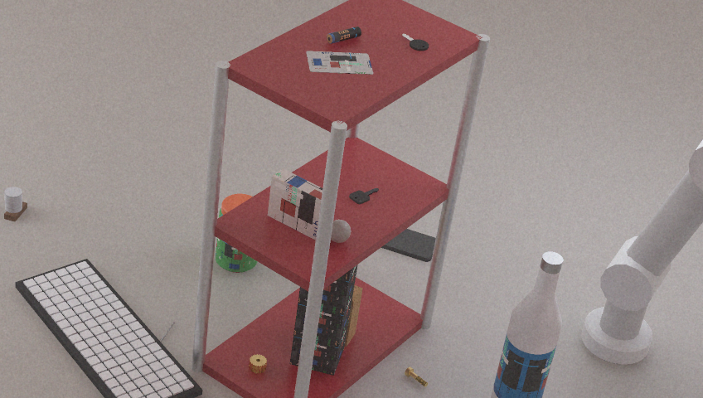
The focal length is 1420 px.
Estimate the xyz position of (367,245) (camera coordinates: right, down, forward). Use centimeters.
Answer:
(2.3, 6.7, 203.5)

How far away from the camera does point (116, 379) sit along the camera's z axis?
2132 mm

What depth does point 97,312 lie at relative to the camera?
2244 millimetres

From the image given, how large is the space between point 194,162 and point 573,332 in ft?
2.52

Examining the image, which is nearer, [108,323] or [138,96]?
[108,323]

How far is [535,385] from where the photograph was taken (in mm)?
2129

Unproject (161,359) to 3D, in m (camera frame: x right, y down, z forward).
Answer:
(-0.292, 0.246, 2.179)

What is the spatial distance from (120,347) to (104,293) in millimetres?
131

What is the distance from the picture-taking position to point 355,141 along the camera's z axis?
2.25 m

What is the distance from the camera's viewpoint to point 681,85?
310.7cm

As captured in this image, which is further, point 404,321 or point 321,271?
point 404,321

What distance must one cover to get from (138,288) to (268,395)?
32.8 centimetres

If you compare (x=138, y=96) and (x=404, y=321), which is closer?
(x=404, y=321)

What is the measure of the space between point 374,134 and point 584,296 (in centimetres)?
57.2

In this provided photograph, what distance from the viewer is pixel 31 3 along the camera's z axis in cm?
304.4

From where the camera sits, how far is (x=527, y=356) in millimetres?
2093

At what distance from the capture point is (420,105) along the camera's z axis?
290.4 cm
